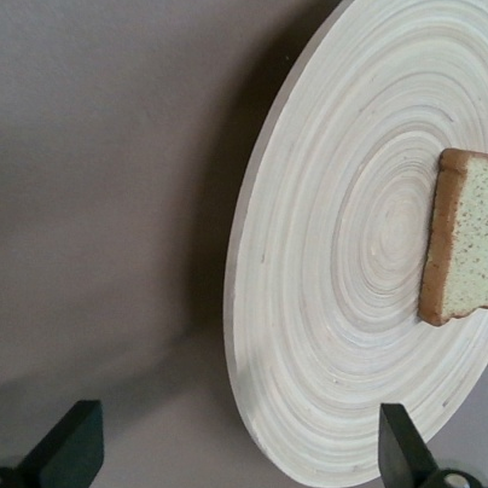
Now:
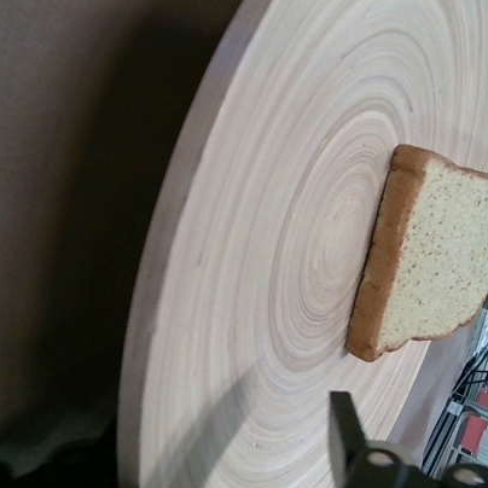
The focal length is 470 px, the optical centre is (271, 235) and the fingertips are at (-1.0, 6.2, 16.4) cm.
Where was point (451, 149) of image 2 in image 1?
out of view
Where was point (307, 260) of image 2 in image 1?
[364, 249]
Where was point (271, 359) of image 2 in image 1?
[342, 322]
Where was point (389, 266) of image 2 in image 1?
[445, 248]
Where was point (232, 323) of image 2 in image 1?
[300, 295]
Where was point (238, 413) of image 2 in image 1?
[316, 356]
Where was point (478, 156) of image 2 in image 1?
out of view
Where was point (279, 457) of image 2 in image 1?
[359, 394]
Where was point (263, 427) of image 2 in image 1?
[341, 370]
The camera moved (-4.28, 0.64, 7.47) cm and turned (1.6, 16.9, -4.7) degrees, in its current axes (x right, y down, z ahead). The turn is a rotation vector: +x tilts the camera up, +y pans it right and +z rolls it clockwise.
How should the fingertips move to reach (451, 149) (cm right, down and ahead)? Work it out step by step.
Same point in image 1: out of view, so can't triangulate
Depth ~ 28.4 cm
Right of the camera = (x - centre x) * depth / focal length = (451 - 271) * 28.4 / 470 = 10.9 cm
Down from the camera = (y - centre y) * depth / focal length = (149 - 235) * 28.4 / 470 = -5.2 cm
Offset = (right, down, depth) - fingertips = (10.9, -5.2, 28.4) - (-1.0, 6.2, 16.4) = (11.9, -11.4, 12.0) cm
Is that point where the fingertips would close? no
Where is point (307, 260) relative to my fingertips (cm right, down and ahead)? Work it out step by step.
Same point in image 1: (364, 249)
Lens distortion: small
With the camera's turn undone = (364, 249) rotated by (-1.6, -16.9, 4.7) degrees = (222, 264)
Shift in x = 222 - 307 = -85 px
Pixels from centre = 222 - 271 = -49 px
Depth = (focal length * move right - pixels from centre * move ahead) / shift = (470 * (-4.28) - (-49) * 7.47) / (-85) = (-2011.6 - (-366.03)) / (-85) = -1645.57 / (-85) = 19.4 cm
Right of the camera = (x - centre x) * depth / focal length = (307 - 271) * 19.4 / 470 = 1.5 cm
Down from the camera = (y - centre y) * depth / focal length = (260 - 235) * 19.4 / 470 = 1.0 cm
Offset = (right, down, depth) - fingertips = (1.5, 1.0, 19.4) - (-1.0, 6.2, 16.4) = (2.5, -5.2, 3.0) cm
Is that point where the fingertips would close? no
